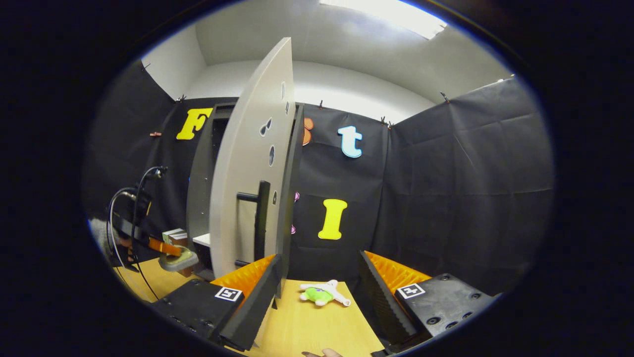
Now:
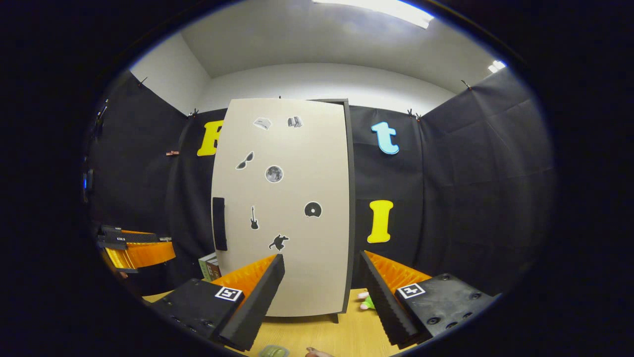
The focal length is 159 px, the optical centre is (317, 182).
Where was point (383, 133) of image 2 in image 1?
[349, 136]
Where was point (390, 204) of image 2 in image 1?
[344, 204]
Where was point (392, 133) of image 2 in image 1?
[358, 137]
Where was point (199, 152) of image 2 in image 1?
[178, 136]
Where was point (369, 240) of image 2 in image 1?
[320, 235]
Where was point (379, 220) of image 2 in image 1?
[331, 218]
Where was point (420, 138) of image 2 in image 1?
[387, 145]
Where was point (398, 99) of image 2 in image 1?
[373, 105]
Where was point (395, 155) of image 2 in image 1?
[356, 159]
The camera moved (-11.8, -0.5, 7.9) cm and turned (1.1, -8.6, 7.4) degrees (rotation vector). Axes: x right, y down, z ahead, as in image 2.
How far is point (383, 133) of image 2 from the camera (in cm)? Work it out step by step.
Same point in image 1: (349, 136)
Lens distortion: too large to triangulate
Depth by eye: about 102.3 cm
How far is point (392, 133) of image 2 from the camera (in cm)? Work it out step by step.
Same point in image 1: (358, 137)
Lens distortion: too large to triangulate
Depth by eye: about 103.1 cm
